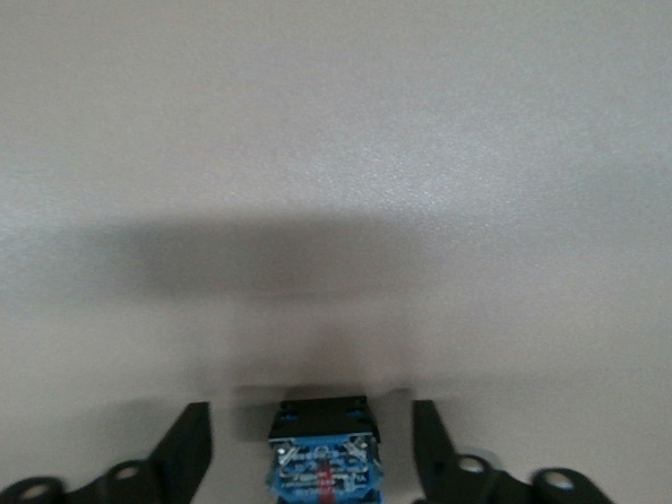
Where along the depth axis is the spot at <0, 46>, counting from the camera, in centimeters? Roughly is fine.
15
What is the distance between the camera and the spot at <26, 157>, in centimeters? Roughly is fine.
15
The spot at <108, 328> is how far from the camera, in centimeters? Roughly is fine.
15
How far does the camera sit from the spot at <264, 26>, in centimeters? Roughly is fine.
15
Determine whether the spot at <85, 72> is located at a distance greater than 30cm from the camera.
No
